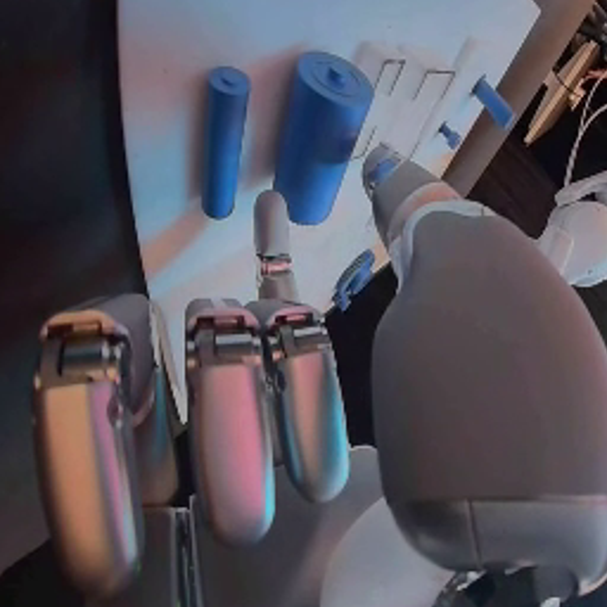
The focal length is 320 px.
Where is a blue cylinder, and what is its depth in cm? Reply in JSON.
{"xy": [228, 91], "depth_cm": 8.9}
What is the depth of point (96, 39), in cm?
6.1
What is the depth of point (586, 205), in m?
0.329
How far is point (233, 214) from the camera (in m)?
0.151
